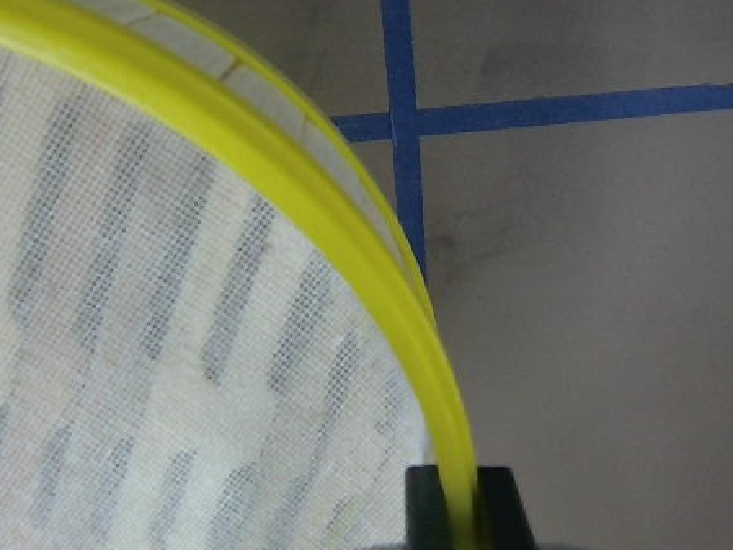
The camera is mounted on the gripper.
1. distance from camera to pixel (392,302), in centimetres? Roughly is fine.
13
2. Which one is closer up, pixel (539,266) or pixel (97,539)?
pixel (97,539)
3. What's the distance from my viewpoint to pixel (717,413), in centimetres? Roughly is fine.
33
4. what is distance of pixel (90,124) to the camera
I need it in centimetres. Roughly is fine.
17
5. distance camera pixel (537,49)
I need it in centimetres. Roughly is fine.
26
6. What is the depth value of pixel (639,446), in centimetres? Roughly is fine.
33
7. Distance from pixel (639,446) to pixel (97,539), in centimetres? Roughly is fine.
22
